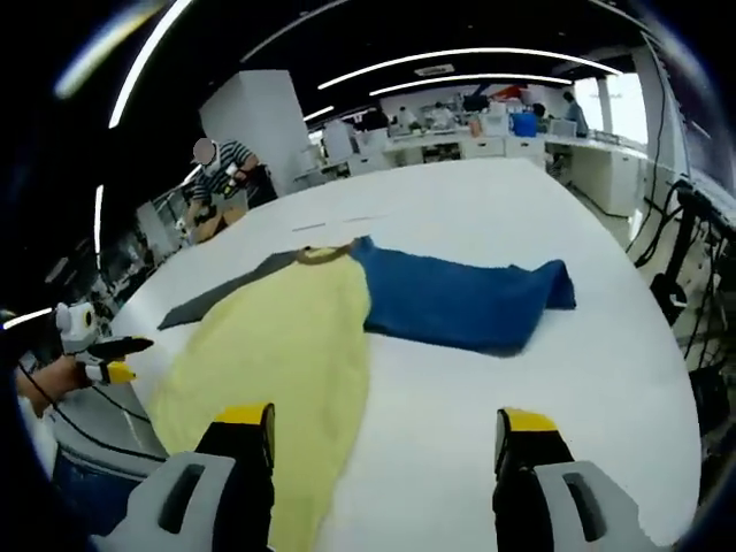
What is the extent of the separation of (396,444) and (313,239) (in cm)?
47.5

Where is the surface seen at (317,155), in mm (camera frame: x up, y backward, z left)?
(1611, -2393, 716)

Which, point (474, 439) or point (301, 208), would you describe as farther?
point (301, 208)

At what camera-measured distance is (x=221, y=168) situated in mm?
1285

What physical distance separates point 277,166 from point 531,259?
3.032 meters

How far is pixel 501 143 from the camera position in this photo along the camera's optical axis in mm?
1694

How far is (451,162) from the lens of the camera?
2.928 feet

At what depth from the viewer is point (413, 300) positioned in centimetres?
27.5

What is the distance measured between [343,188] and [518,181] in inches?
26.77

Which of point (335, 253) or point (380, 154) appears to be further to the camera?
point (380, 154)

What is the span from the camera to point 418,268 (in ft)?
1.065

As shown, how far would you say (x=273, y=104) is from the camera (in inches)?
88.00

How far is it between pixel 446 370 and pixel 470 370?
2.1 cm

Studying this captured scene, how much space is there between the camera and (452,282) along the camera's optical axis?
0.285 m

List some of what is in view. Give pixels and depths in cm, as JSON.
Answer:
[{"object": "small brown-edged collar", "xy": [321, 253], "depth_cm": 43.7}]

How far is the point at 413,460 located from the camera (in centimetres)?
14.4

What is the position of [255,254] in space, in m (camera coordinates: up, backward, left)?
(0.111, -0.580, 0.330)

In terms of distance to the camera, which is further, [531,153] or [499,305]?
[531,153]
